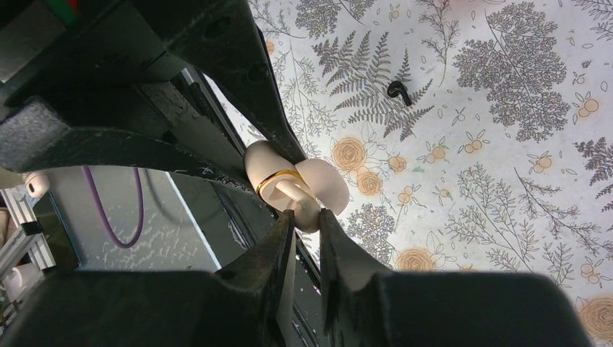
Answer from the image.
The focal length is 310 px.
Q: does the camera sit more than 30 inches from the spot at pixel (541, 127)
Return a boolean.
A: False
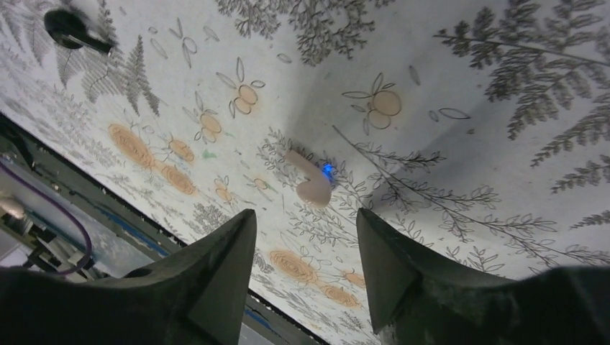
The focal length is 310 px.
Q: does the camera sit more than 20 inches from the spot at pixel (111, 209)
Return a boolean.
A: False
